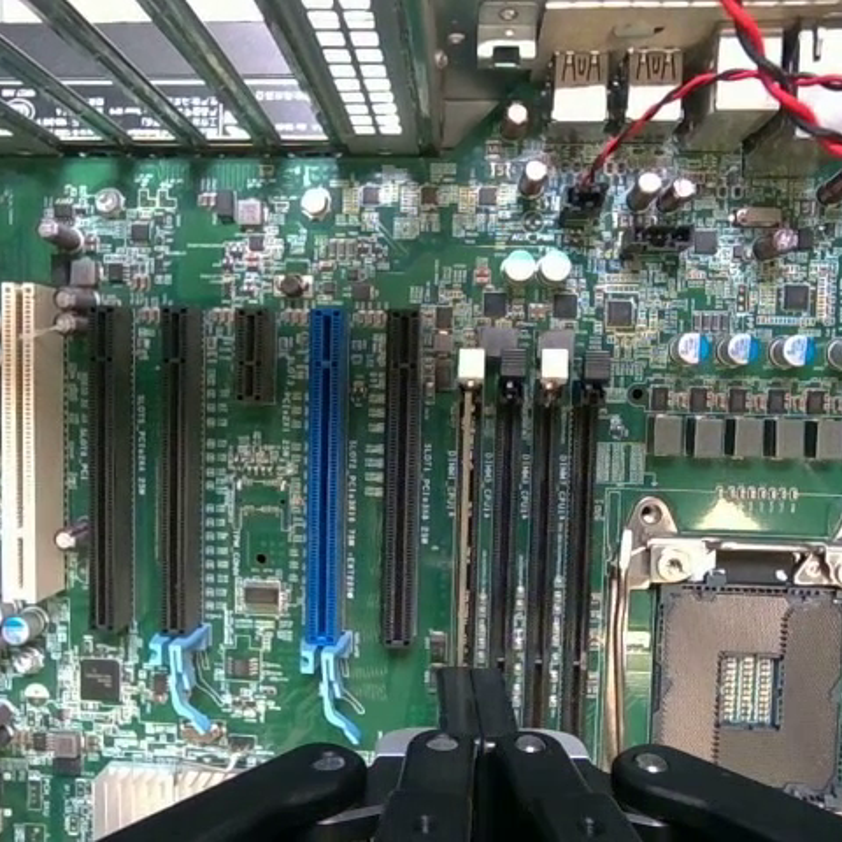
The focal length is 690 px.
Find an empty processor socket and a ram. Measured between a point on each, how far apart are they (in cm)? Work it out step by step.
Empty processor socket: pixel (756, 676), depth ~ 18.8 cm
Ram: pixel (465, 527), depth ~ 18.9 cm
Difference across the image ~ 9.0 cm
Depth difference = 18.9 - 18.8 = 0.1 cm
Distance = sqrt(difference across the image**2 + depth difference**2) = sqrt(9.0**2 + 0.1**2) = 9.0 cm
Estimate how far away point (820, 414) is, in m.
0.185
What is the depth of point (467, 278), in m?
0.190
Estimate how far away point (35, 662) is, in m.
0.200
